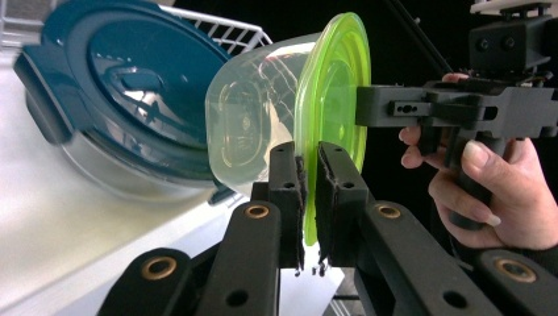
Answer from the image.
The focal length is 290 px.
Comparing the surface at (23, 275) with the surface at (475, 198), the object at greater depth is the surface at (23, 275).
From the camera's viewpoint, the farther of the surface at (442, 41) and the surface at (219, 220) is the surface at (442, 41).
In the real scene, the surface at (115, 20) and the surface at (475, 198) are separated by 27.6 cm, point to point.
